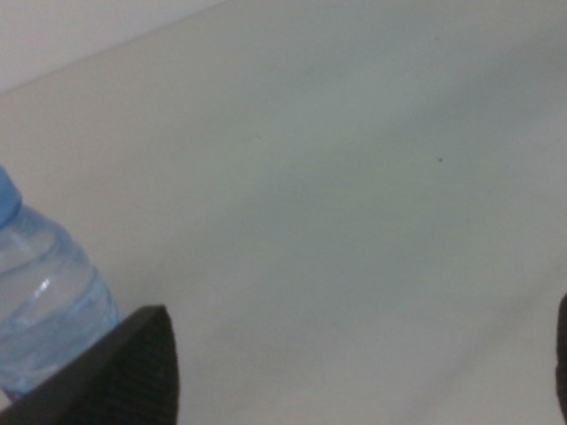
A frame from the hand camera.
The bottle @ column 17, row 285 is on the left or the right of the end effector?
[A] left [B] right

[A] left

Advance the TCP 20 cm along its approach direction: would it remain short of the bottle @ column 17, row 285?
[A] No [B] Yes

[A] No

